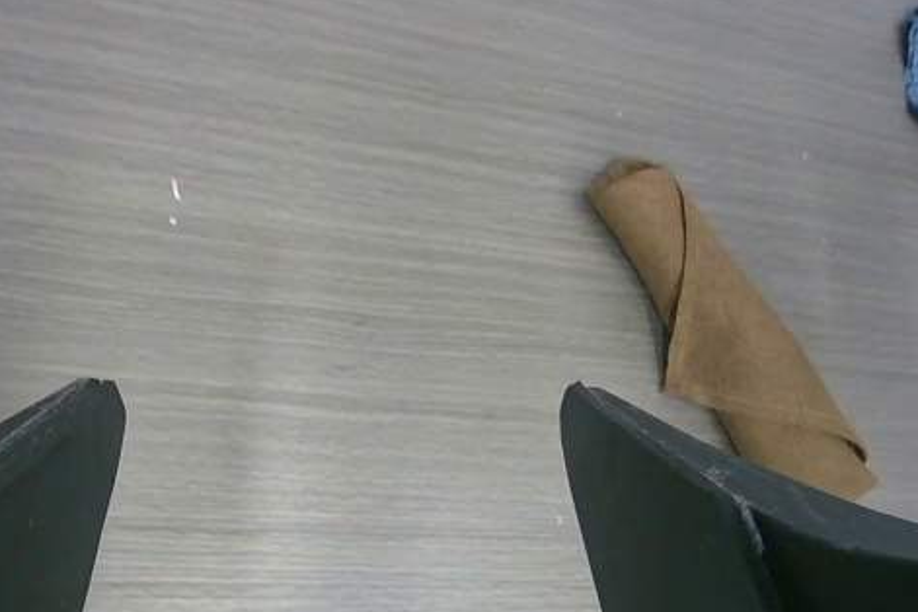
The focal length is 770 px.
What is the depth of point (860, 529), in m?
0.08
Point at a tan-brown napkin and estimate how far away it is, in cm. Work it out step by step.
Position in the image: (735, 359)
Opposite edges: (666, 383), (767, 307)
Apparent size = √((767 - 666)² + (383 - 307)²) = 126 px
Real size ≈ 7.2 cm
Depth = focal length · real size / apparent size = 770 · 7.2 / 126 = 44.0 cm
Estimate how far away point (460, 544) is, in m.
0.40
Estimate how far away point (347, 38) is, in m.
0.46
